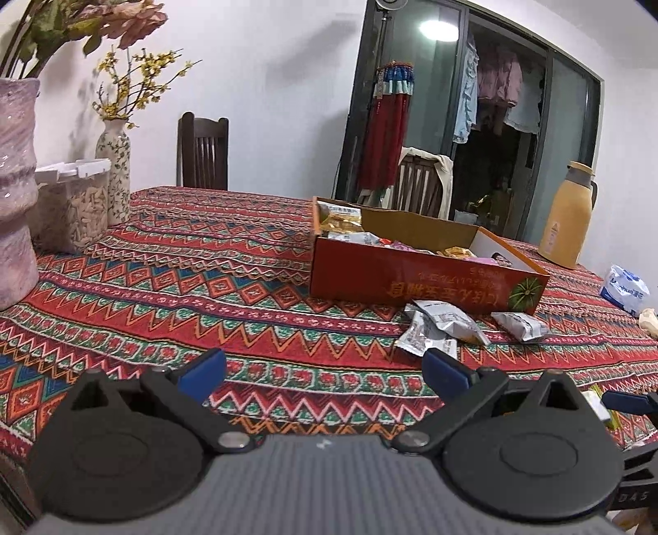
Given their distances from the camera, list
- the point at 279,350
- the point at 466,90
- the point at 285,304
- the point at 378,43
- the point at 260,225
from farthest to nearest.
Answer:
the point at 466,90 → the point at 378,43 → the point at 260,225 → the point at 285,304 → the point at 279,350

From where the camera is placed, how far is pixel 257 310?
299 mm

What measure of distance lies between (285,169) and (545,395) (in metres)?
2.096

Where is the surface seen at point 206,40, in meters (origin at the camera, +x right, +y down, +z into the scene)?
(-0.416, -0.819, 0.787)

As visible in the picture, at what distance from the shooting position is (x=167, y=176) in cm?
84.4

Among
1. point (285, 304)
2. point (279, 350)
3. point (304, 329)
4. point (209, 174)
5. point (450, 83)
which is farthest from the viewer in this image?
point (450, 83)

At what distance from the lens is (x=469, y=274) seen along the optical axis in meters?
0.332

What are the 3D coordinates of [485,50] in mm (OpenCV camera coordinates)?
(1594, -2224, 2129)

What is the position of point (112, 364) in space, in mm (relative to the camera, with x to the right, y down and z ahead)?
(-165, 70, 190)

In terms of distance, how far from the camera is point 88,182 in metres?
0.331

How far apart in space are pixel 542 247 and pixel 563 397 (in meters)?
0.903

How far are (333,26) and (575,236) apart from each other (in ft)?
6.396

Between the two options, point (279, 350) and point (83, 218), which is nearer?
point (279, 350)

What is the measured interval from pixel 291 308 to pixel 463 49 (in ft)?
8.272

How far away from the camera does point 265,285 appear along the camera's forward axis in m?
0.350

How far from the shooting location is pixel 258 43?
1.336 m

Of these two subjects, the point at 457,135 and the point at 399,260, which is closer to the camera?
the point at 399,260

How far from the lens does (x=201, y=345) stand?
236 millimetres

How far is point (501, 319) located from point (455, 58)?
92.81 inches

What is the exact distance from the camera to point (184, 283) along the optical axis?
32.1cm

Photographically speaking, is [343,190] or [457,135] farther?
[457,135]

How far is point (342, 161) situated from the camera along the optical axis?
1.961 metres

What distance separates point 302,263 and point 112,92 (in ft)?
1.603
